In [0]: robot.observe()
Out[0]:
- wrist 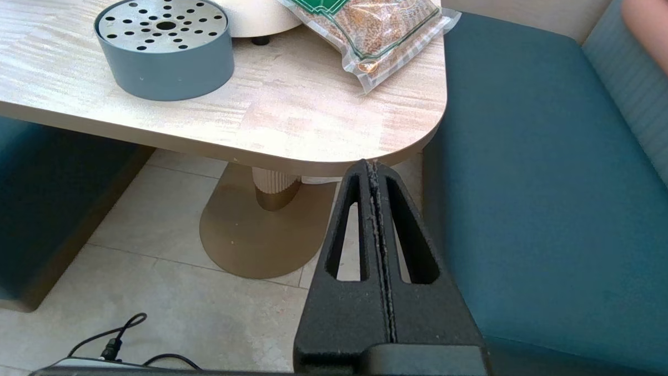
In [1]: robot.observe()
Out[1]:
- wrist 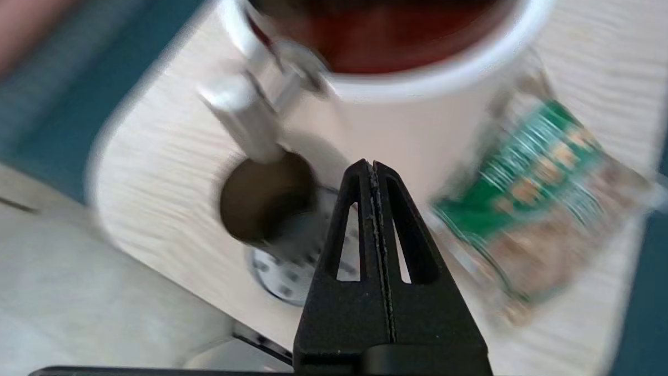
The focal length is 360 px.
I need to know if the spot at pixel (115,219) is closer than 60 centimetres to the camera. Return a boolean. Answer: True
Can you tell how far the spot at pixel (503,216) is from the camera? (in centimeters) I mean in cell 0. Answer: 64.4 centimetres
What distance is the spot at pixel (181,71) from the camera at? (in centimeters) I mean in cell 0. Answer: 32.4 centimetres
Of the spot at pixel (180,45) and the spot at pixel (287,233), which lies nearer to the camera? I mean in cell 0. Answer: The spot at pixel (180,45)
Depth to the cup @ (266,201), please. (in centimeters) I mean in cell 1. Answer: 25.6 centimetres
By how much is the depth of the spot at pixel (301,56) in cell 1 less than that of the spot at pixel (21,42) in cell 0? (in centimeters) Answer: 20.4 centimetres
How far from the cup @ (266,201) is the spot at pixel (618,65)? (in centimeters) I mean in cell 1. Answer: 44.0 centimetres
